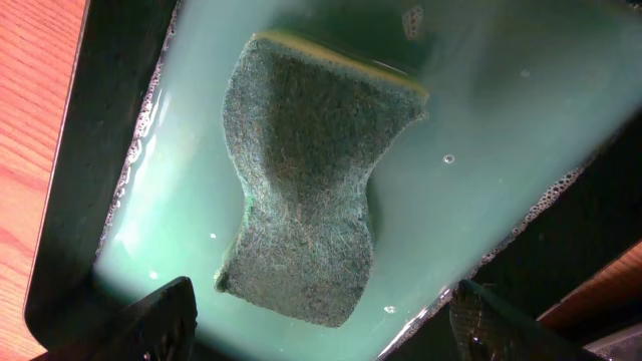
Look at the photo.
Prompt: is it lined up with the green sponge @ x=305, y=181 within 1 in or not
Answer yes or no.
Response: yes

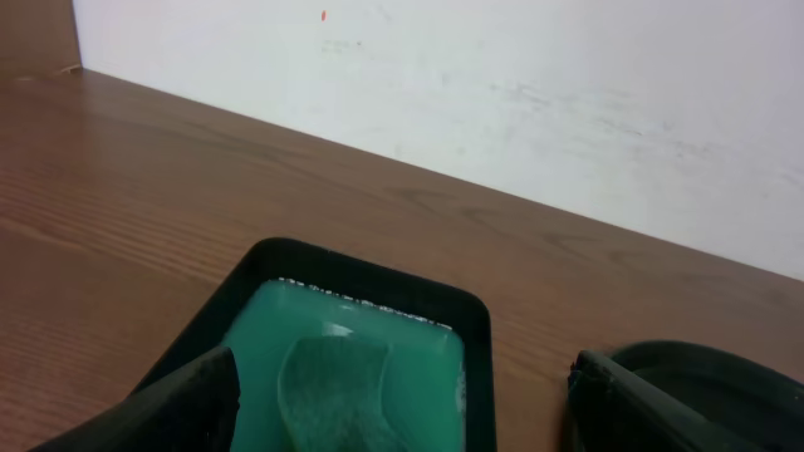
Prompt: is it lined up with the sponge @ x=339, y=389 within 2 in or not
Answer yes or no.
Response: no

